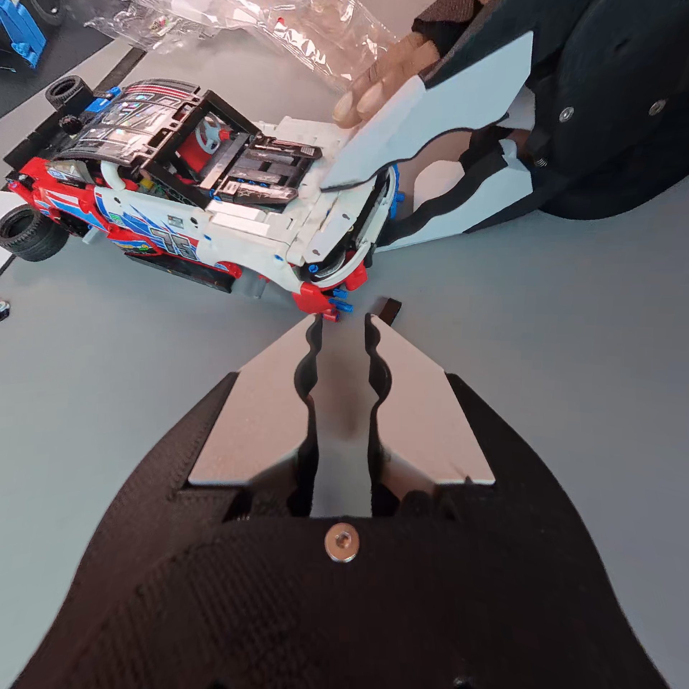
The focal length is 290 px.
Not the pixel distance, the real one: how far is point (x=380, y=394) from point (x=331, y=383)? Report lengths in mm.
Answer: 68 mm.
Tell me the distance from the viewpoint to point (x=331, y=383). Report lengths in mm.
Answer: 168 mm.
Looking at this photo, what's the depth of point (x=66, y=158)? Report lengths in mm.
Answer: 170 mm.
